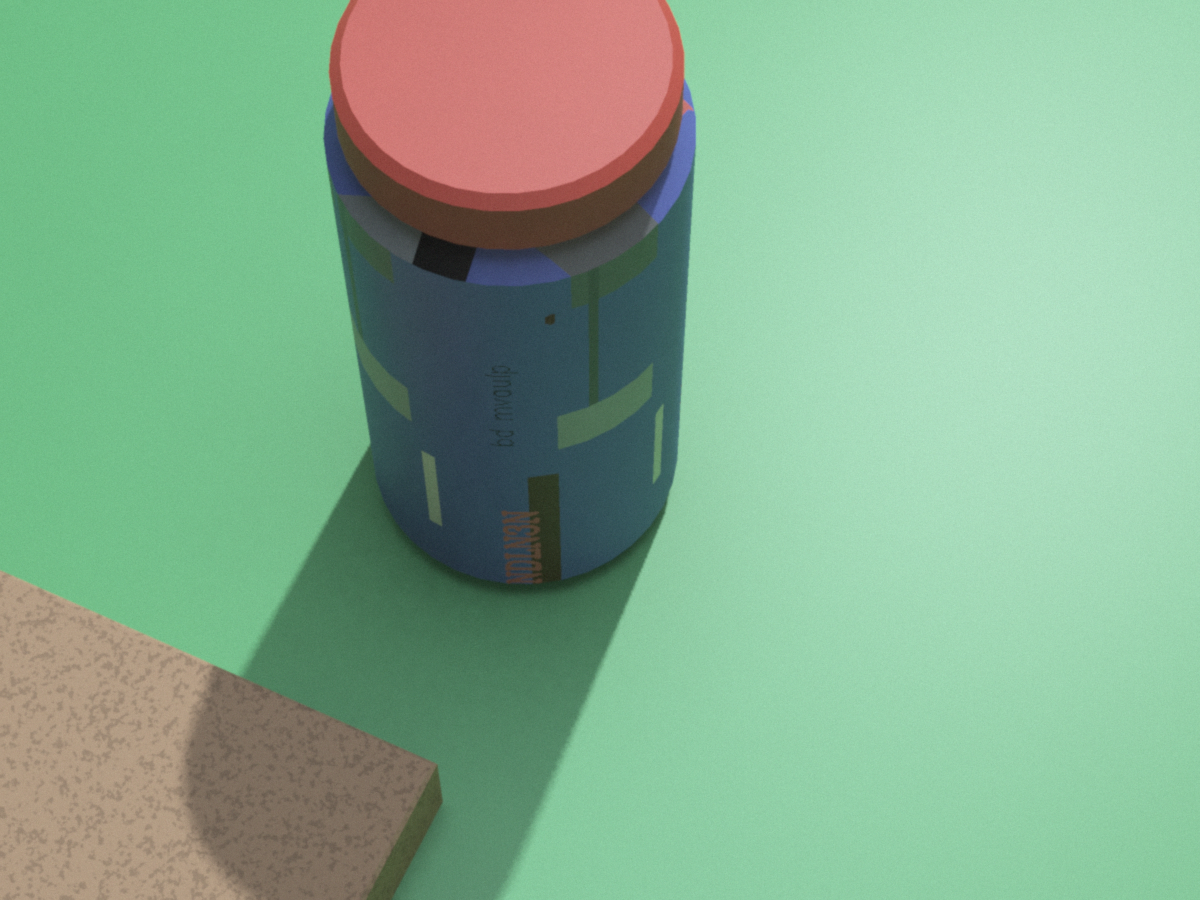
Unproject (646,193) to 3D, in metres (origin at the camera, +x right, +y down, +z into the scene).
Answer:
(0.008, -0.042, 0.428)

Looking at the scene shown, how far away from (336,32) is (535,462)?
0.093m

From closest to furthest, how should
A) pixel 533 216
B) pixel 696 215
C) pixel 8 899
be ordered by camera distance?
pixel 533 216 → pixel 8 899 → pixel 696 215

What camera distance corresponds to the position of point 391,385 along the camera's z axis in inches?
18.53

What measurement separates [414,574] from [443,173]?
138 millimetres

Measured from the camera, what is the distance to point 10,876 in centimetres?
47.7

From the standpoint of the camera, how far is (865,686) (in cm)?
51.8

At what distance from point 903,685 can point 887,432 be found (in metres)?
0.057

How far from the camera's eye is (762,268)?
1.851ft

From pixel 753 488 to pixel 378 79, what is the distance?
15.3 cm

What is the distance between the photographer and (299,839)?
480 millimetres

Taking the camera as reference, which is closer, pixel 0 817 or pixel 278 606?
pixel 0 817

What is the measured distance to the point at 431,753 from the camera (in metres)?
0.511

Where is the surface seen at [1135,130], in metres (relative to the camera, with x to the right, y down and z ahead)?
(0.119, -0.071, 0.581)

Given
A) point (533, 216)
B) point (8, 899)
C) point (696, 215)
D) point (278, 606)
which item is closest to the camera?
point (533, 216)

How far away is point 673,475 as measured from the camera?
53.0cm

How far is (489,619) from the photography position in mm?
525

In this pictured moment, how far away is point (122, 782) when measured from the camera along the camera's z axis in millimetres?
485

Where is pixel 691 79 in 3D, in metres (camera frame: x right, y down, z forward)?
(0.021, -0.083, 0.588)

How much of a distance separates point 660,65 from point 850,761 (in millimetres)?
157

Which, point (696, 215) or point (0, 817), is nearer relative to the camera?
point (0, 817)

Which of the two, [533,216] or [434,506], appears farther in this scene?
[434,506]

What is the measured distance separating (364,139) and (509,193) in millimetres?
25
